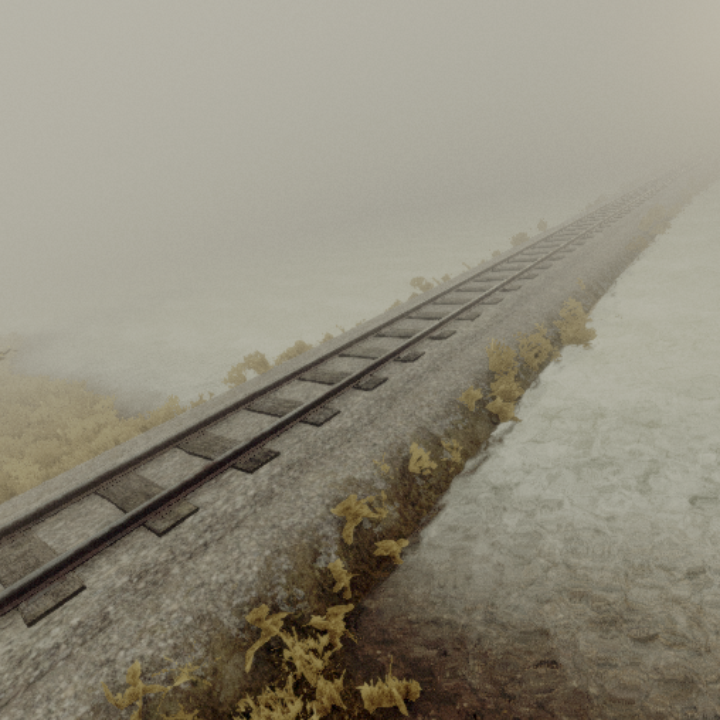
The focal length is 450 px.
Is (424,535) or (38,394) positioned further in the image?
(38,394)

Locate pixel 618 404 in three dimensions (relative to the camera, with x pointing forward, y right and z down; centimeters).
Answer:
(817, 469, 81)

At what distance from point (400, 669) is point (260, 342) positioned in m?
13.9

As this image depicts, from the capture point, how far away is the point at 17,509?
701 cm

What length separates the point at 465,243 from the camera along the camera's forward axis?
1371 inches

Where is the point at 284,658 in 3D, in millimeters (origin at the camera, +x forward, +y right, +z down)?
(4282, -725, 2848)

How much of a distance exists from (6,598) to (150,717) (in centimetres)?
223

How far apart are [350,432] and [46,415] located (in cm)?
903

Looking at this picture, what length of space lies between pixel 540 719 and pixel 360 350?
25.5 ft

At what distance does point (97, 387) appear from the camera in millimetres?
14539

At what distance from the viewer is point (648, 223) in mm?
20286

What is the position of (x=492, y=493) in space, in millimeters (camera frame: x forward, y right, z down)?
(6293, 1851, 1874)

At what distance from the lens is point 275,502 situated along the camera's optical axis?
592 centimetres

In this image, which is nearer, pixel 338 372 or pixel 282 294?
pixel 338 372

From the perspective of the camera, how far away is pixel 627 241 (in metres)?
18.4

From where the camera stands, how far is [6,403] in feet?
43.8

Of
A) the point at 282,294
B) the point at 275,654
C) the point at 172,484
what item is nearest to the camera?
the point at 275,654

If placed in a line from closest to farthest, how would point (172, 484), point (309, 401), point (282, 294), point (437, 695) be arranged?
point (437, 695) → point (172, 484) → point (309, 401) → point (282, 294)

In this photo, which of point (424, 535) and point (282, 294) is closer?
point (424, 535)
